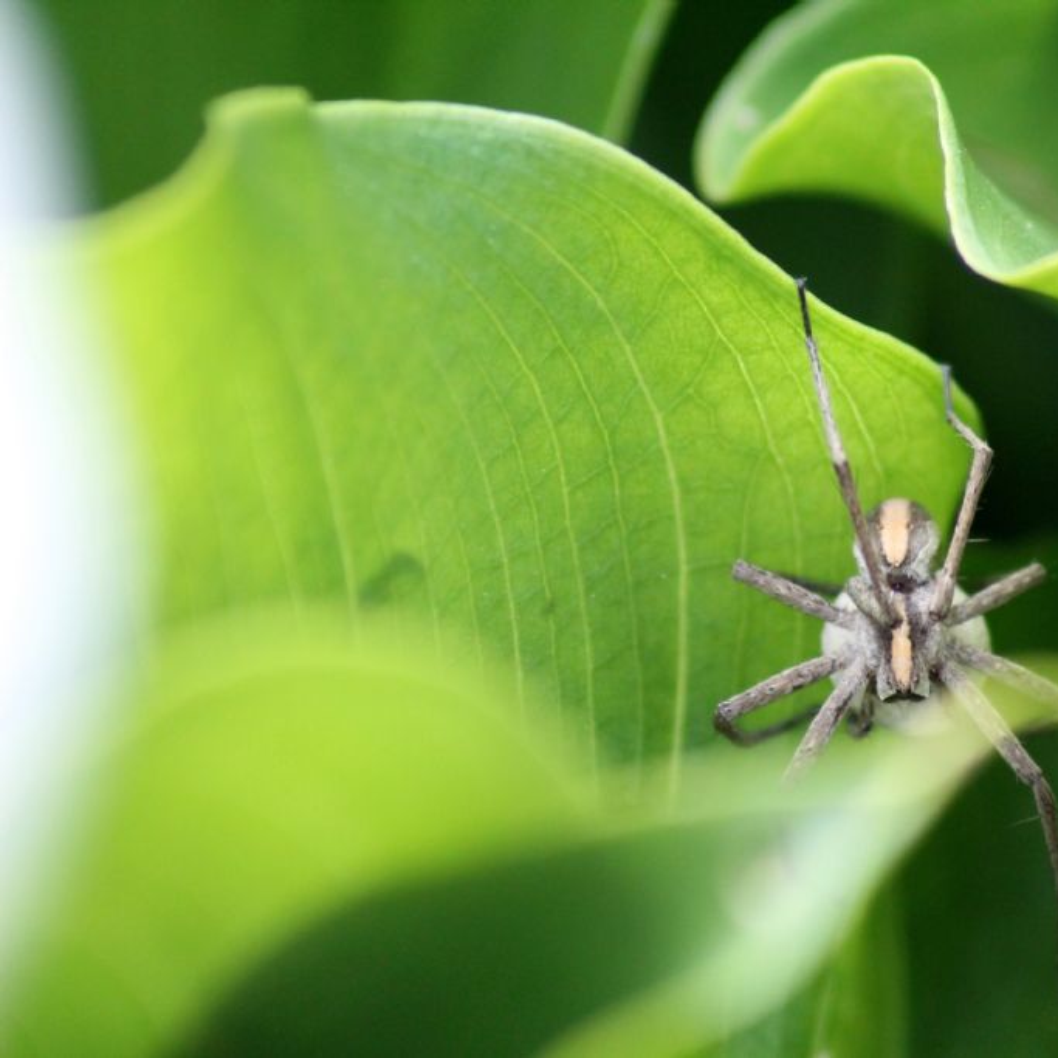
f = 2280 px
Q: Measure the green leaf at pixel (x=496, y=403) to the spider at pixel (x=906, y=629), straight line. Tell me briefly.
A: Approximately 1.8 in.
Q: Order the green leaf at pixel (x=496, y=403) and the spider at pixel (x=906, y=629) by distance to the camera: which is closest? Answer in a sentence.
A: The green leaf is closest.
